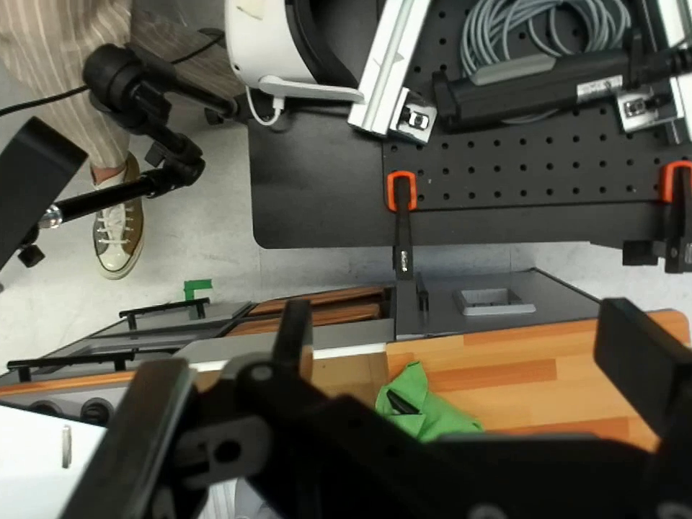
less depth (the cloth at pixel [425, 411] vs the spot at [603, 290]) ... the cloth at pixel [425, 411]
